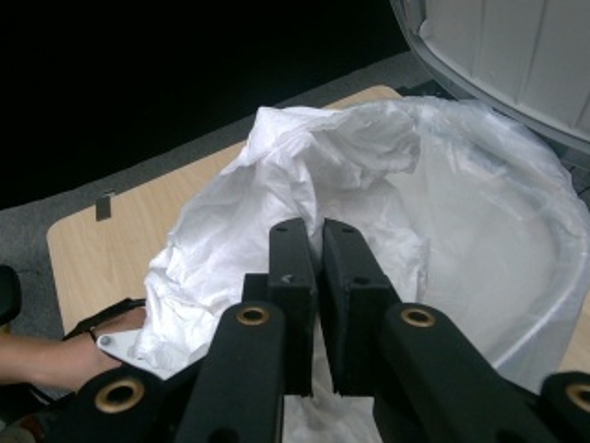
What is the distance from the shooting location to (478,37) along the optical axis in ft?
0.760

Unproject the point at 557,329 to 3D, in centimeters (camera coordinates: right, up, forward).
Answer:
(12.1, -5.0, 19.2)

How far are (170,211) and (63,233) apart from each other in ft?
0.508

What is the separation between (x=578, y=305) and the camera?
0.642 ft

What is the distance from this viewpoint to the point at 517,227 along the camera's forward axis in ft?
0.849

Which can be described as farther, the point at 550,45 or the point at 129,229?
the point at 129,229

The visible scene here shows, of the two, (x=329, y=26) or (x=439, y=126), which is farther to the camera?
(x=329, y=26)

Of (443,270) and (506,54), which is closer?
(506,54)

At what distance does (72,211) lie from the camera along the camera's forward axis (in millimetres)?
1413

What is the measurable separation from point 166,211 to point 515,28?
467mm

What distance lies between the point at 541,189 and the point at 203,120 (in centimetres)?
125.0

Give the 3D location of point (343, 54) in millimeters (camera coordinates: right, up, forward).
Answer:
(173, 602, 1455)

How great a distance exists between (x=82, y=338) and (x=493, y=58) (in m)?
0.384

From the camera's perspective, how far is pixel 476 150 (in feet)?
0.861

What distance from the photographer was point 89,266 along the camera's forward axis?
0.510 meters

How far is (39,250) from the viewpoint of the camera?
1.345 meters

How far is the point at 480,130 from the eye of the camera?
253mm

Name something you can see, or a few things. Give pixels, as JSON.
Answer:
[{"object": "tissue", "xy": [249, 229]}]
